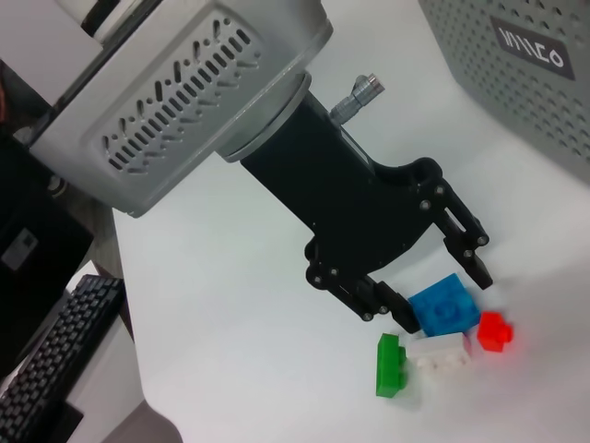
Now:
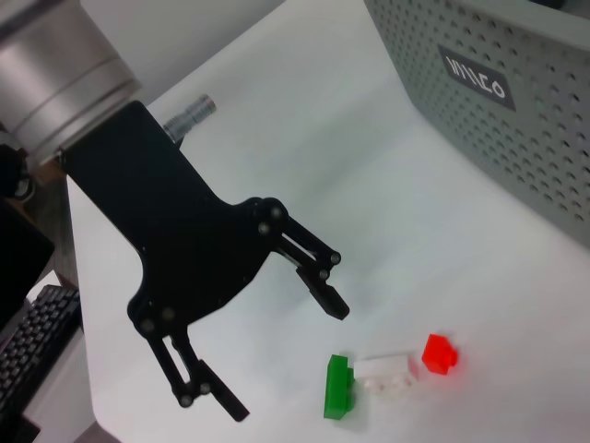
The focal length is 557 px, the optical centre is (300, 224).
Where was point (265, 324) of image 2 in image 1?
[310, 305]
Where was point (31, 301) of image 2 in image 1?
[71, 291]
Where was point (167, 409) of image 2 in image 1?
[216, 389]
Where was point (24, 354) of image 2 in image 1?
[66, 342]
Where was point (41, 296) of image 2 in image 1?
[79, 286]
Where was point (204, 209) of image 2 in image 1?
moved
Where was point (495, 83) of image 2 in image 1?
[553, 52]
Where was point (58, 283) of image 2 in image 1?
[96, 273]
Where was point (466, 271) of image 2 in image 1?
[518, 248]
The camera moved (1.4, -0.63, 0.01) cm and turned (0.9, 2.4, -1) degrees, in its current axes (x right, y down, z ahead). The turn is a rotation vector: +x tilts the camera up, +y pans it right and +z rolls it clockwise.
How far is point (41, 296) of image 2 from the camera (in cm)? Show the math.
In image 1: (79, 286)
Lens distortion: small
With the camera's turn undone = (79, 286) rotated by (-0.9, -2.4, 1) degrees = (50, 292)
Shift in x = 50 - 41 = 9 px, too small to triangulate
Depth ≈ 88.0 cm
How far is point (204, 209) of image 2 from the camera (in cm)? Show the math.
In image 1: it moved, so can't triangulate
Depth ≈ 23.7 cm
